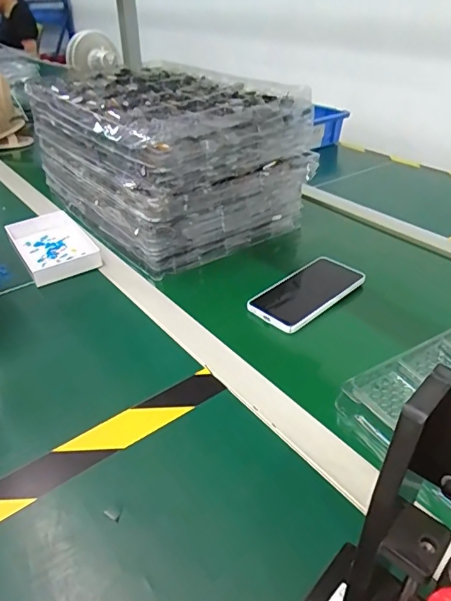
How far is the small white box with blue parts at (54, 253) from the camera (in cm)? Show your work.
Opposite edges: (5, 226), (102, 265)
True size: about 16.5 cm
Apparent size = sqrt((102 - 5)^2 + (265 - 226)^2) = 105 px
Focal length: about 460 px
Depth = focal length * true size / apparent size = 460 * 16.5 / 105 = 72.3 cm
